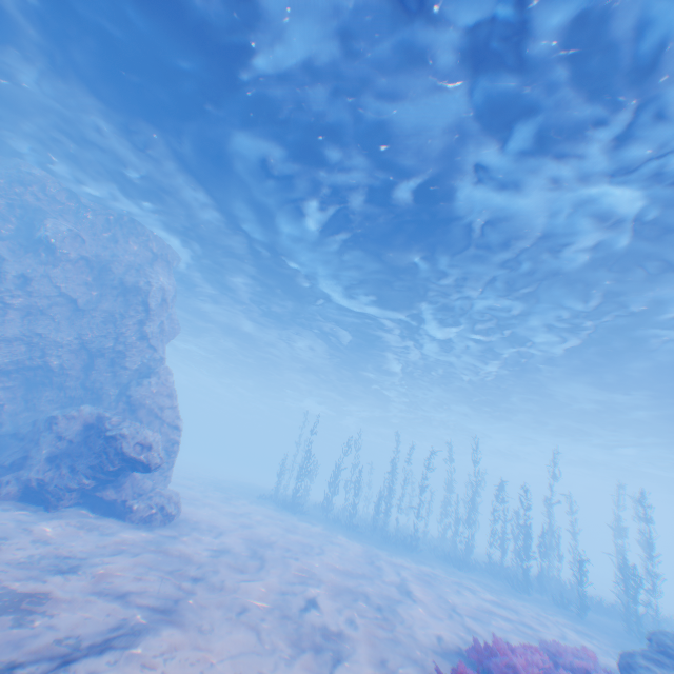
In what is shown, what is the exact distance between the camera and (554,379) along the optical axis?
74.8ft

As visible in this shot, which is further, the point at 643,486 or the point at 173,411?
the point at 643,486

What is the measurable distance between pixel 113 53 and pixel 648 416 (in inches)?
1399

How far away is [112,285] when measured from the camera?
16.2m

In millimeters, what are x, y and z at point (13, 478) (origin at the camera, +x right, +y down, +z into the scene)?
(-9955, 4354, 10359)

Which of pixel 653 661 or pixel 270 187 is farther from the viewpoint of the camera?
pixel 270 187

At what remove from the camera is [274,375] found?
4297cm

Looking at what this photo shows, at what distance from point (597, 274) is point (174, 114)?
16.5m

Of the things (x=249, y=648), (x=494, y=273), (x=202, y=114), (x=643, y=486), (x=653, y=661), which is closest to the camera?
(x=249, y=648)

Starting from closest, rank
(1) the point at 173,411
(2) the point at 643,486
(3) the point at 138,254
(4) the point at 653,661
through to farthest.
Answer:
(4) the point at 653,661 < (1) the point at 173,411 < (3) the point at 138,254 < (2) the point at 643,486

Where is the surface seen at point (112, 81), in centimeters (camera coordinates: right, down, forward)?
(-726, -825, 1088)

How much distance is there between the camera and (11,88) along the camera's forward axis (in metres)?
12.2

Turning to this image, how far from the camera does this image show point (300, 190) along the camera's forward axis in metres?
13.1

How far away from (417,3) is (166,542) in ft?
51.0

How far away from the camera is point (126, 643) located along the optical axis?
5207 mm

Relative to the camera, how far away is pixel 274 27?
27.5 ft

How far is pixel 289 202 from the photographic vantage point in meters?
13.9

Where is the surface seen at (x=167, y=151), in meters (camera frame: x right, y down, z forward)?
(-6.51, -7.16, 12.98)

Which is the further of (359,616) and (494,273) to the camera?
(494,273)

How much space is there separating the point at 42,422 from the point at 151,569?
7.60m

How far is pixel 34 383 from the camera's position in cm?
1420

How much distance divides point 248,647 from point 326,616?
2.92 m

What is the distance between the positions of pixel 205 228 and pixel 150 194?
272cm
